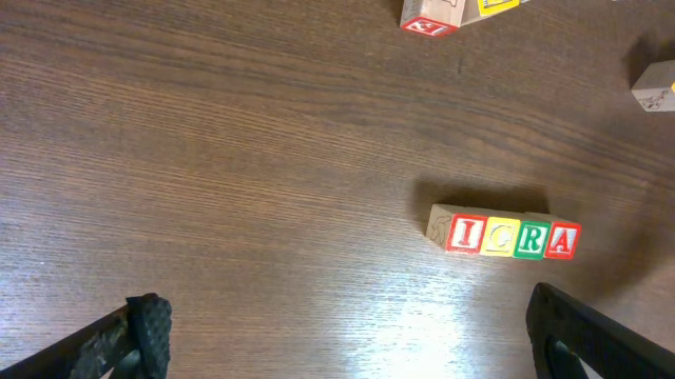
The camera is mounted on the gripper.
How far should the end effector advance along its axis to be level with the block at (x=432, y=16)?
In the gripper's forward direction, the gap from the tips to the block at (x=432, y=16) measures 7 in.

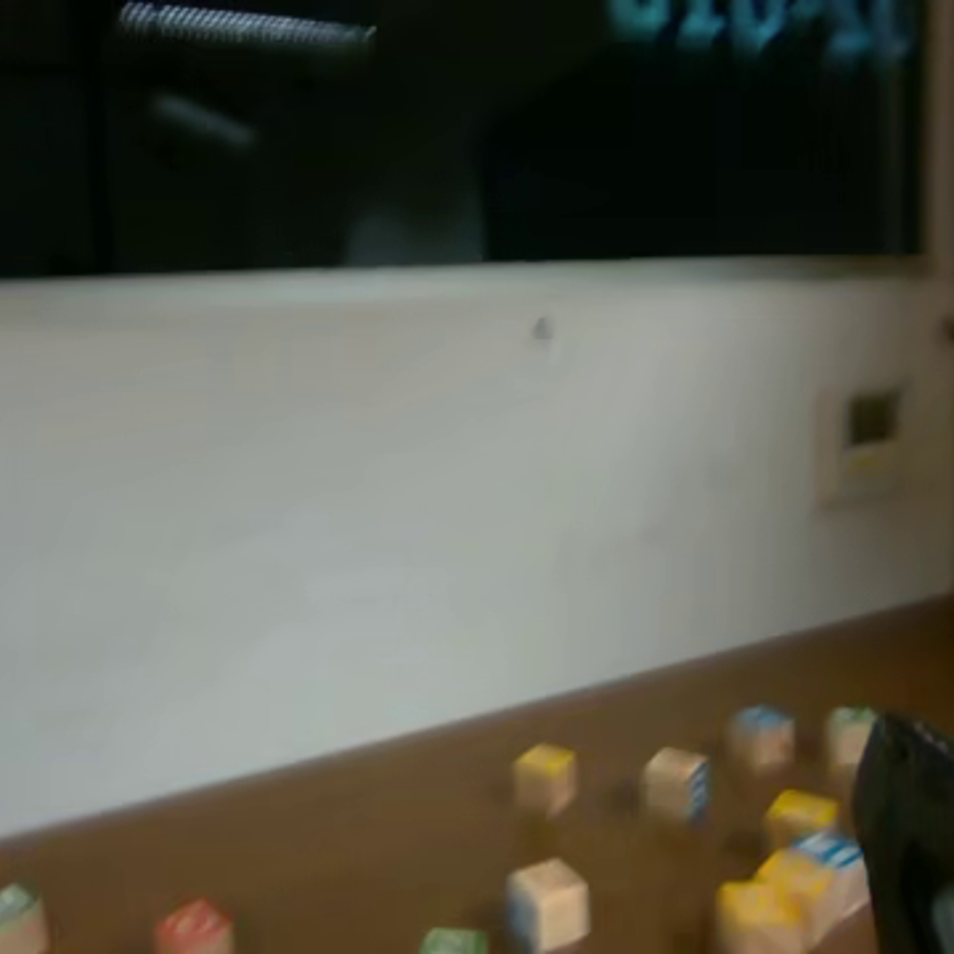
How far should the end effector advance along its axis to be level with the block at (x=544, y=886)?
In the gripper's forward direction, the gap from the tips to the block at (x=544, y=886) measures 10 in.

